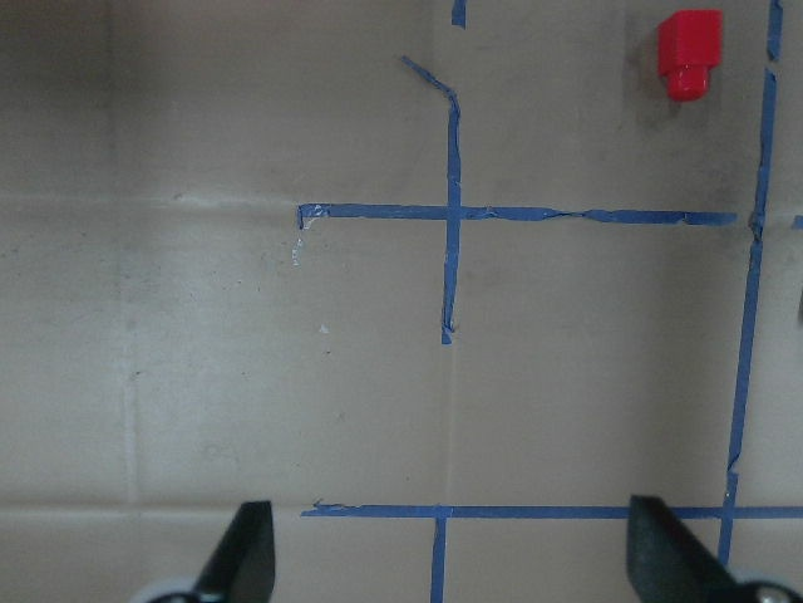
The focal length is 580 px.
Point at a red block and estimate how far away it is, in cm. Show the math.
Pixel: (690, 52)
Edges: (658, 55), (720, 55)
Span in the image = 720 - 658 = 62 px
Actual span ≈ 4.1 cm
Depth = focal length · actual span / span in the image = 580 · 4.1 / 62 = 38.4 cm
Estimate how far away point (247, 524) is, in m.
0.132
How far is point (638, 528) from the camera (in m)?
0.139
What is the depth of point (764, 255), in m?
0.456
